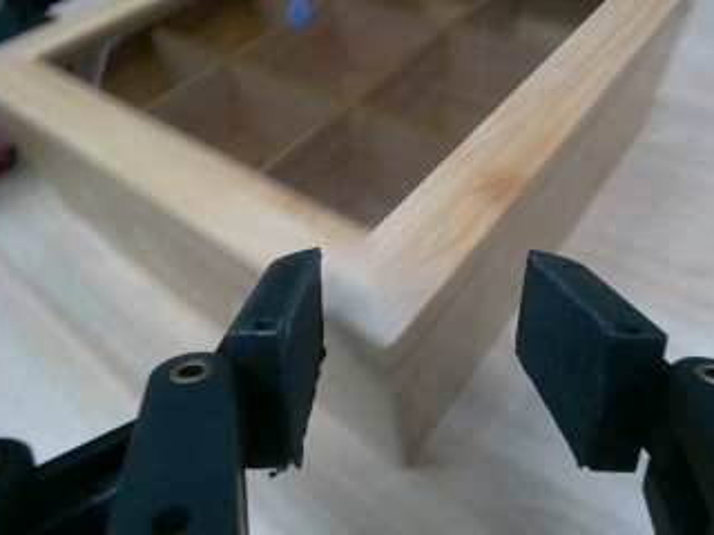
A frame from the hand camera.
[request] From where this photo was taken, how far away is point x=190, y=380 (inches)?
[reply] 2.6 in
[request] I want to know how far point x=39, y=25 is from the camera. I need it in inches.
[reply] 10.0 in
[request] depth from camera for point x=239, y=54
I need it in inches.
[reply] 8.8 in
[request] Camera-to-point x=465, y=94 range (inches)?
[reply] 9.0 in
[request] How far back from the lens is point x=384, y=424 (inches)?
[reply] 5.9 in
[request] Could you figure out which of point x=246, y=199 and point x=215, y=364 is farther away?
[reply] point x=246, y=199
